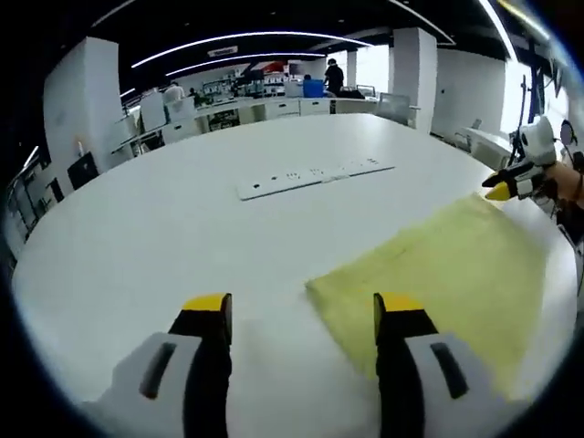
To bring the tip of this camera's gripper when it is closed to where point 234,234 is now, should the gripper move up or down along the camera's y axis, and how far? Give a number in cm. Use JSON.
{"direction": "up", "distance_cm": 2.8}

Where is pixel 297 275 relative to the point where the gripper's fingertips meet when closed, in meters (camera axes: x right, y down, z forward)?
(-0.001, 0.004, 0.043)

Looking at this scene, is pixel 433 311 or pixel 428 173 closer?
pixel 433 311

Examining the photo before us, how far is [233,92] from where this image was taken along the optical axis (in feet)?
15.95

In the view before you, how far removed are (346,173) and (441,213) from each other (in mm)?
170

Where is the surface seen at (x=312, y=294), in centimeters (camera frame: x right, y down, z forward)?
(1.0, 6.5, 14.9)

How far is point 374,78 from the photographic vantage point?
13.848ft

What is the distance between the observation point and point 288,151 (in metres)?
0.41

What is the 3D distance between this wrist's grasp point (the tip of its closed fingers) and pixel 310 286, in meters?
0.03

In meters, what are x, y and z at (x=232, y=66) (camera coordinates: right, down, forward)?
(-2.297, -4.978, 4.730)

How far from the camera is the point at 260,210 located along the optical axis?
0.25 meters

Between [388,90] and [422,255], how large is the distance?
554.2 cm

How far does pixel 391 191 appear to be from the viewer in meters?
0.28

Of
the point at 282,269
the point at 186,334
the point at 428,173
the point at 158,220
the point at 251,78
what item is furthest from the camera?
the point at 251,78

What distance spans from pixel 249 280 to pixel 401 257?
14.8cm

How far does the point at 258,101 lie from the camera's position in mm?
2016

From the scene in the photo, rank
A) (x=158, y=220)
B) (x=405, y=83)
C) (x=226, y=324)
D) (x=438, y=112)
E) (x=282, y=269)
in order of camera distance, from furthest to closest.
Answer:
(x=438, y=112) > (x=405, y=83) > (x=158, y=220) > (x=282, y=269) > (x=226, y=324)

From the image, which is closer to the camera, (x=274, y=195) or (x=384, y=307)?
(x=384, y=307)

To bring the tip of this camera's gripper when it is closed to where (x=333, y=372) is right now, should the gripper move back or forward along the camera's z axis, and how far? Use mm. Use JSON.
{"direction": "back", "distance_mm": 27}

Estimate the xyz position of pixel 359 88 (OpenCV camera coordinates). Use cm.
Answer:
(141.8, -301.5, 375.4)

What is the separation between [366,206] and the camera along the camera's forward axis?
0.24m

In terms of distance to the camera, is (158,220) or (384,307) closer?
(384,307)

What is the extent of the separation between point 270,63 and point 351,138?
269.72 inches

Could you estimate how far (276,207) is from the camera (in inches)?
9.84

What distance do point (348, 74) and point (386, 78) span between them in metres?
1.70

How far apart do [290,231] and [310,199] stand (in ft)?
0.22

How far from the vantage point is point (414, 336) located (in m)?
0.06
